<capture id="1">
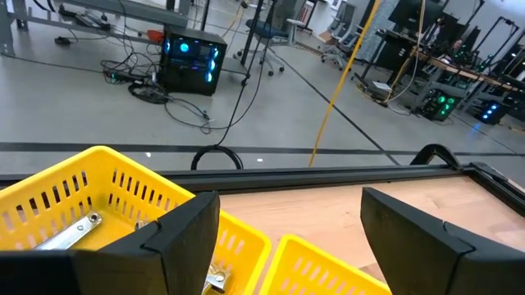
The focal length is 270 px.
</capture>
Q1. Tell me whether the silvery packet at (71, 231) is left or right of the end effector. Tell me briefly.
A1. Left, judging by the image.

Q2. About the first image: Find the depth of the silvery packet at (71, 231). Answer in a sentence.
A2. It's roughly 19.3 centimeters from the lens.

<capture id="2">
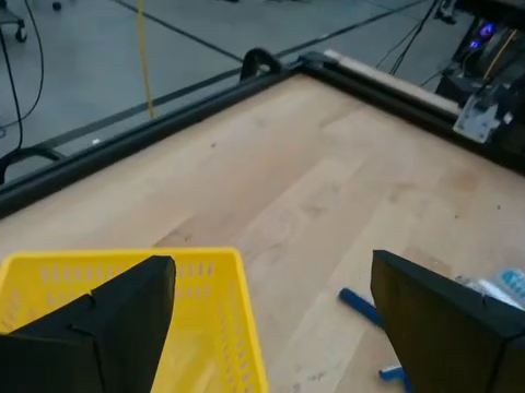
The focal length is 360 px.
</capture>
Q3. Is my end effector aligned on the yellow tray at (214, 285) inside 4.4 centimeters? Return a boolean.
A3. false

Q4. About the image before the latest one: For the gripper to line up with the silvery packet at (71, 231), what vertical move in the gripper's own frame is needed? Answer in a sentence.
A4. You need 6.7 centimeters down.

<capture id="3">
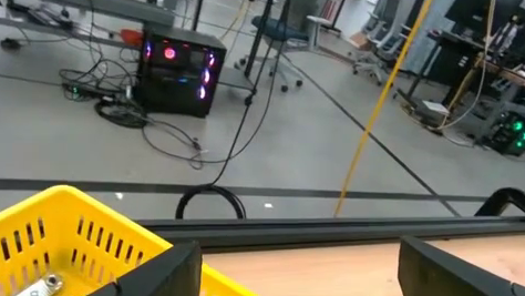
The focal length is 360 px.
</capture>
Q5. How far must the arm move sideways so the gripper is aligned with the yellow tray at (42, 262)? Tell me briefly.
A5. About 14.3 centimeters left.

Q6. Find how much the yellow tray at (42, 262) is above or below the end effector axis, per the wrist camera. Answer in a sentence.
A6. That's 5.9 centimeters down, gripper frame.

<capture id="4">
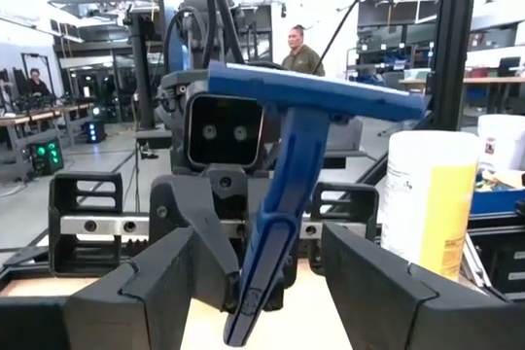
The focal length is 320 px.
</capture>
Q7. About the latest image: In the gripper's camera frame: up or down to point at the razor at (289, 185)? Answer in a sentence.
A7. Head up to aim at the razor at (289, 185).

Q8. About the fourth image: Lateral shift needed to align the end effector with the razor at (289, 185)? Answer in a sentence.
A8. My estimate is 0.7 centimeters right.

